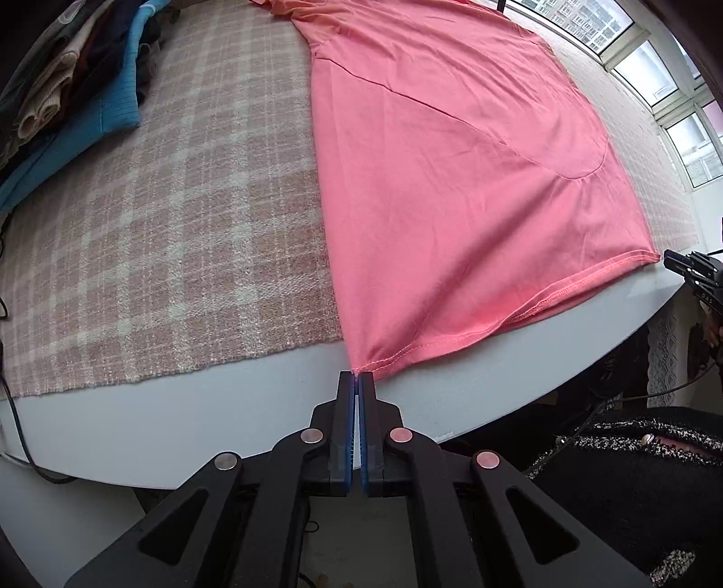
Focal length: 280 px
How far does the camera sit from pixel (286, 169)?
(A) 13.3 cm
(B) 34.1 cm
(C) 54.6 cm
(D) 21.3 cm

(D) 21.3 cm

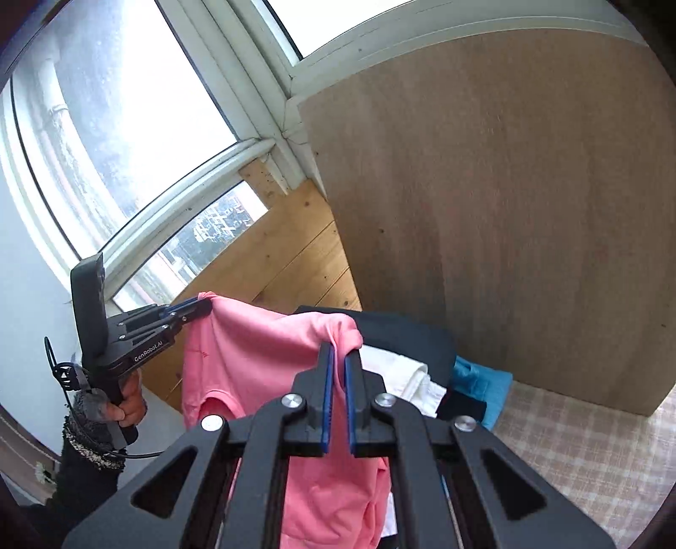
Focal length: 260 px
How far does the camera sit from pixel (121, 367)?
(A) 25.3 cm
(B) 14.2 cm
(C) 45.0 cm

(B) 14.2 cm

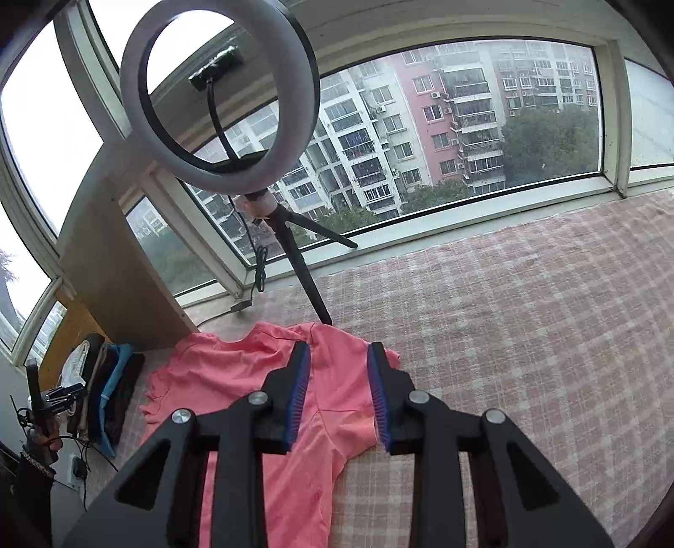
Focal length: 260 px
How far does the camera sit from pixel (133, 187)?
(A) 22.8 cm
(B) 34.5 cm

(B) 34.5 cm

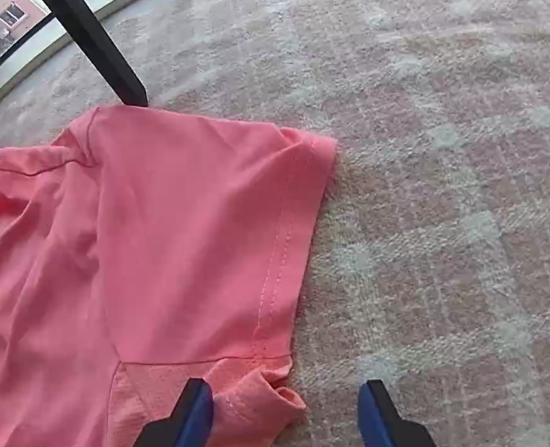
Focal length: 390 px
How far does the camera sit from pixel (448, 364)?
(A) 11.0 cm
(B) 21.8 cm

(A) 11.0 cm

